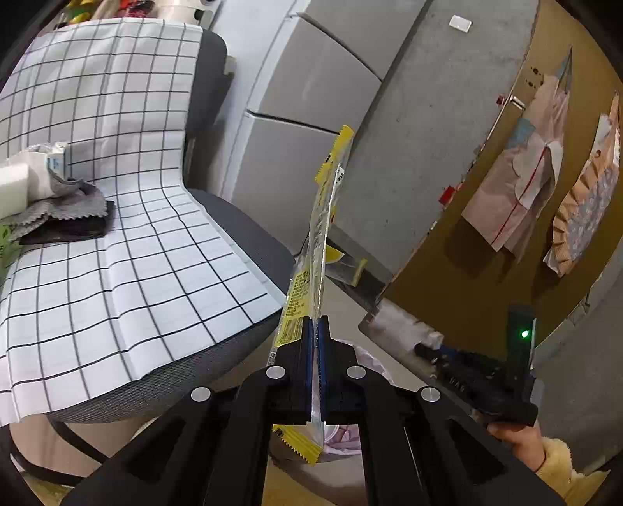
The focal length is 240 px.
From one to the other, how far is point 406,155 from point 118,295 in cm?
96.1

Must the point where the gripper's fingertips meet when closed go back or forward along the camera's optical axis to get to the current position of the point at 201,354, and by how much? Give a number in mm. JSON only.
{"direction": "forward", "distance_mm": 63}

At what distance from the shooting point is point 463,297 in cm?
80.2

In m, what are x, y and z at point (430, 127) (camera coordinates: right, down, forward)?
(0.441, -0.519, 0.717)

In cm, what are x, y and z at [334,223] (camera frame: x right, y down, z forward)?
(9.5, -19.2, 109.9)

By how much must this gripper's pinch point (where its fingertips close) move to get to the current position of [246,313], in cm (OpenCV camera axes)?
(-7.1, 1.7, 11.6)

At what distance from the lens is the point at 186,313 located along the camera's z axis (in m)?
0.21

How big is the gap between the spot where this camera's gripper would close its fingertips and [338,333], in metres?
0.81

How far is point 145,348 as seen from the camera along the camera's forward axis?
165 mm

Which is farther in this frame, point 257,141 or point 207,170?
point 207,170

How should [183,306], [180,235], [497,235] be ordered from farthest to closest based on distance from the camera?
1. [497,235]
2. [180,235]
3. [183,306]

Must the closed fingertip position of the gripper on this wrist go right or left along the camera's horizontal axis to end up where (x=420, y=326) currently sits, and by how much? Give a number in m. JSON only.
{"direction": "right", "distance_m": 0.138}

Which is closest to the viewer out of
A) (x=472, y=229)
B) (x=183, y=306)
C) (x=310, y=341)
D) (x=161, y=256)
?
(x=310, y=341)

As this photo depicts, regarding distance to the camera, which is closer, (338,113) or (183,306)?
(183,306)

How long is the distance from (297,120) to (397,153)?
47.3cm

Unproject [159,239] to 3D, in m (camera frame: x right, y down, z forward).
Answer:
(-0.208, -0.034, 0.274)

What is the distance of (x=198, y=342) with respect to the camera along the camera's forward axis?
0.20 meters

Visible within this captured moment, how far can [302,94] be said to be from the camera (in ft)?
1.59

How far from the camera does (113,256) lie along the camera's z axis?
218 millimetres

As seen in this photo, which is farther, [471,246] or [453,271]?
[453,271]

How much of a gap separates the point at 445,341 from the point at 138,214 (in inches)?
44.63

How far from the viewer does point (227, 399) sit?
0.07m

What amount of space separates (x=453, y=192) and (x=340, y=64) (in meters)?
0.58

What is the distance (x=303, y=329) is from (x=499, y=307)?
96.6 centimetres

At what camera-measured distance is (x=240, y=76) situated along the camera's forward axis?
43.2 centimetres

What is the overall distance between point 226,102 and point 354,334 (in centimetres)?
91.3

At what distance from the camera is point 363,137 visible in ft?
2.88
